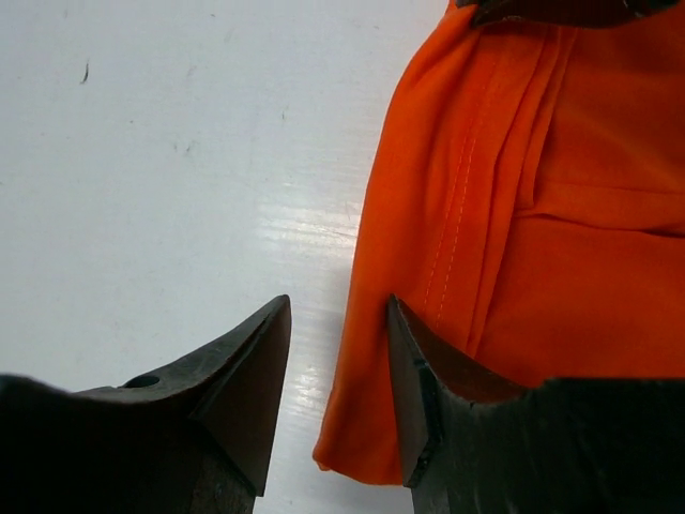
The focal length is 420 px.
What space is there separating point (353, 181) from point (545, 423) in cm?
15.9

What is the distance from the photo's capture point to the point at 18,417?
35mm

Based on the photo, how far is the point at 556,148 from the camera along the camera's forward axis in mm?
159

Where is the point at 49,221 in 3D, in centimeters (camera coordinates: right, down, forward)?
(-15.8, -1.8, 21.8)

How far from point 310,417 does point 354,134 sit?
0.409 feet

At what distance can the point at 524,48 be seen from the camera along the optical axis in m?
0.16

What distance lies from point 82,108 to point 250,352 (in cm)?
19.9

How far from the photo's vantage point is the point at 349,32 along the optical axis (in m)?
0.19

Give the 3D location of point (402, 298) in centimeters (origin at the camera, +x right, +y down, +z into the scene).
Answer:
(2.0, 1.7, 16.1)

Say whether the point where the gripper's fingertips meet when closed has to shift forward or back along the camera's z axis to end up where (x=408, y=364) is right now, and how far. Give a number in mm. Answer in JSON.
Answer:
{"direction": "back", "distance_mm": 59}

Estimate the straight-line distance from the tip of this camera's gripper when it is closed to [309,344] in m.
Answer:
0.04

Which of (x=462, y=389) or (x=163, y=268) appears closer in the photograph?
(x=462, y=389)

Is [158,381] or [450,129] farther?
[450,129]

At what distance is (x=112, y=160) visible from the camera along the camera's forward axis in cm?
21.4

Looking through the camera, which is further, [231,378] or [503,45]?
[503,45]

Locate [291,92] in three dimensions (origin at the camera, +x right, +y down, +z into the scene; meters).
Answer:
(-0.028, -0.076, 0.197)

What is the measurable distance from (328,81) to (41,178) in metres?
0.16

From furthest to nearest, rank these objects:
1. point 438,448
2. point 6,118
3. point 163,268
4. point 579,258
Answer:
point 6,118
point 163,268
point 579,258
point 438,448

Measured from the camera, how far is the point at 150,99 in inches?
8.37

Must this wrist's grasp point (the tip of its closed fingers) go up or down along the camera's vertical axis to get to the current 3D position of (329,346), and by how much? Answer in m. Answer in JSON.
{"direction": "down", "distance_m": 0.021}

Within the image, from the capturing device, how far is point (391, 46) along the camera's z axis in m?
0.19

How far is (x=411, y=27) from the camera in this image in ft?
0.61

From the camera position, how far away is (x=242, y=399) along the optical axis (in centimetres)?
9.0

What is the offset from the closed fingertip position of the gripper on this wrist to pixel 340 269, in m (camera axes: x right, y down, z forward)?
(0.001, -0.012, 0.034)

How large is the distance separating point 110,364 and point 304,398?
99 mm

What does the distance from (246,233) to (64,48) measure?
15.3 centimetres

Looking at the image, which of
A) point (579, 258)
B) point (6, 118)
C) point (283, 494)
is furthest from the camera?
point (6, 118)
